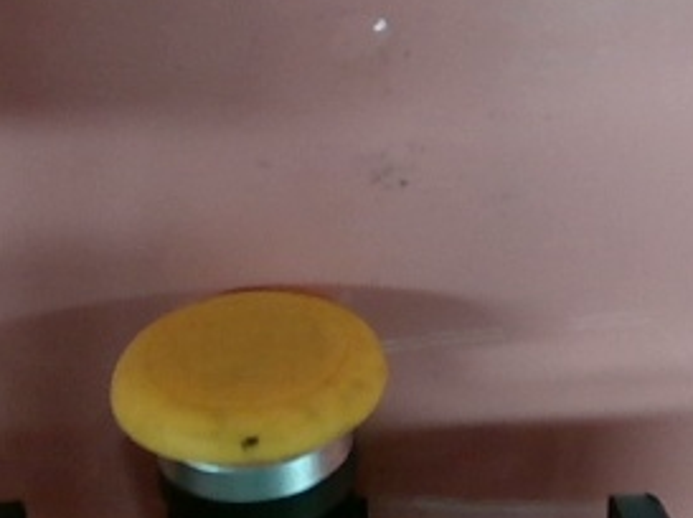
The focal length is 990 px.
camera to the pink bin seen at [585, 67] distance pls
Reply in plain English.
The pink bin seen at [585, 67] sits 14.6 cm from the camera.
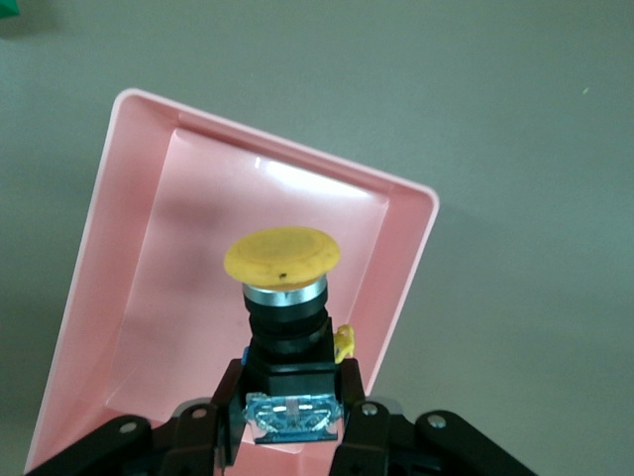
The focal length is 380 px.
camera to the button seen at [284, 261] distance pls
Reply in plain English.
The button seen at [284, 261] sits 12.8 cm from the camera.
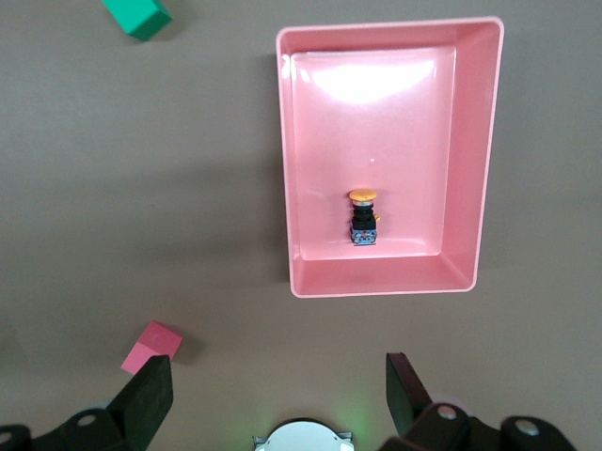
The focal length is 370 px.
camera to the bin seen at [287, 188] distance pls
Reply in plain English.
The bin seen at [287, 188] sits 43.5 cm from the camera.
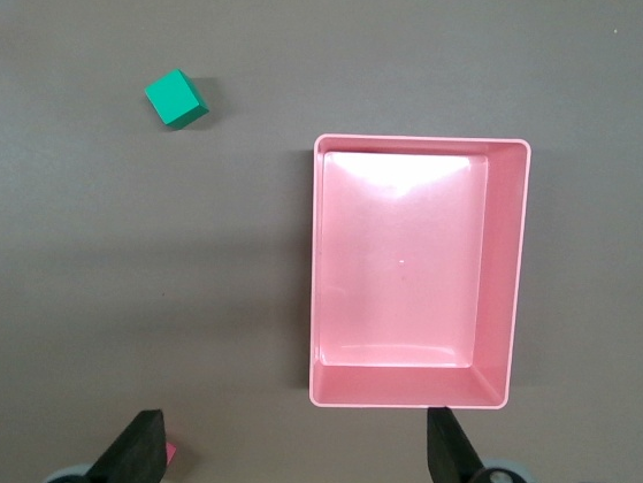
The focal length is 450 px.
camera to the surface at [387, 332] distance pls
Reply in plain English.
The surface at [387, 332] sits 62.4 cm from the camera.
